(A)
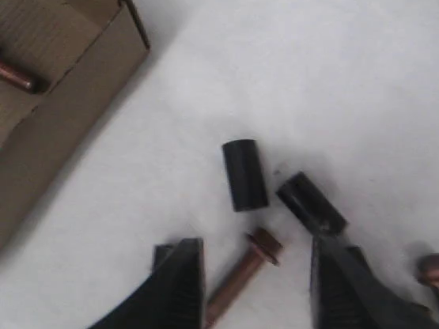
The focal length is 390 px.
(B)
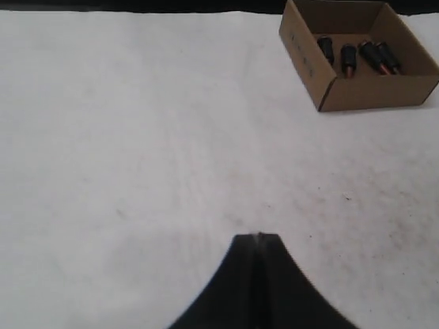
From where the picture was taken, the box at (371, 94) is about 45.2 cm away.
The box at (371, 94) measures 16.9 cm across.
